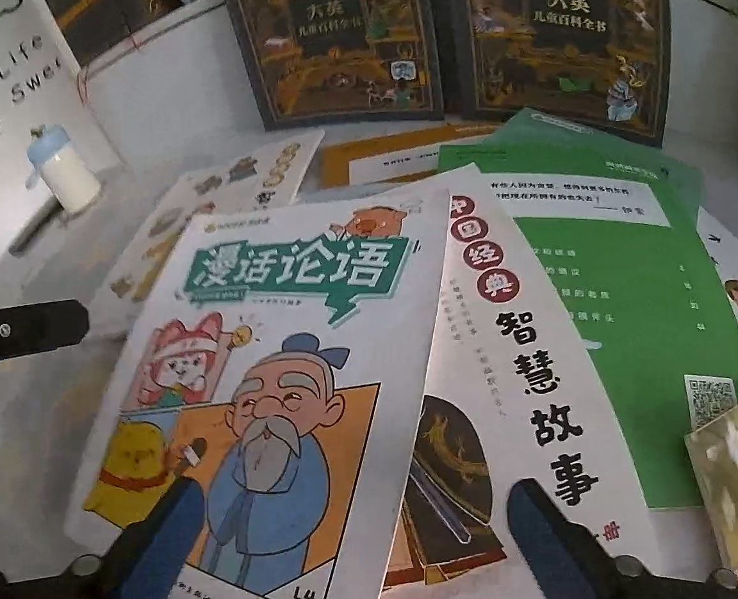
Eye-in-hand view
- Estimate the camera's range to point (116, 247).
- The photo places point (116, 247) at a depth of 12.8in.
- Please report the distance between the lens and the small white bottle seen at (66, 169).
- Seen from the camera, the small white bottle seen at (66, 169) lies at a depth of 16.6in.
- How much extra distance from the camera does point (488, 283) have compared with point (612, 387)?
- The difference in camera distance, point (488, 283) minus point (612, 387), is 1.6in.
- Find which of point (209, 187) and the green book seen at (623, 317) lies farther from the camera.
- Measured from the camera, the farther of point (209, 187) and the green book seen at (623, 317) is point (209, 187).
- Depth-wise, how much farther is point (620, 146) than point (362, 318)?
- Behind point (362, 318), at a greater camera distance, sits point (620, 146), by 3.0in.
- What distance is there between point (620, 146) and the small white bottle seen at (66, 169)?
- The 3D distance between point (620, 146) and the small white bottle seen at (66, 169) comes to 25.3in.
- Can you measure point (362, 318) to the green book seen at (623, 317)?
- A straight line from point (362, 318) to the green book seen at (623, 317) would be 4.6in long.
